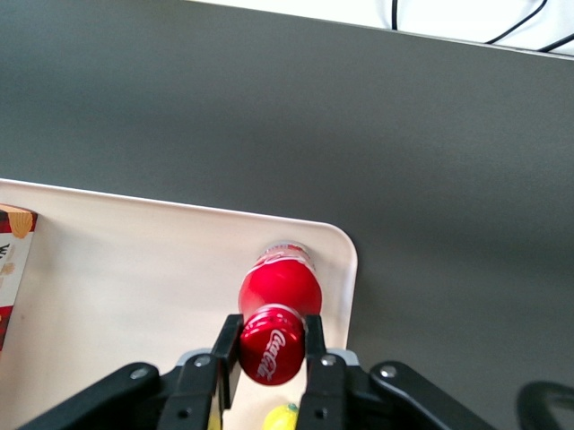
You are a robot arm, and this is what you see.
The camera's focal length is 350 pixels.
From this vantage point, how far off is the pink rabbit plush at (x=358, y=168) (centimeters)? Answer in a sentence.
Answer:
No pink rabbit plush in view, so I can't say.
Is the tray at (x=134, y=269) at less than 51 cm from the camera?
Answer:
Yes
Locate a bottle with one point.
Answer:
(x=279, y=305)
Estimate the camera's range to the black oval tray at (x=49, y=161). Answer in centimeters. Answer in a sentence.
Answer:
I can't spot any black oval tray.
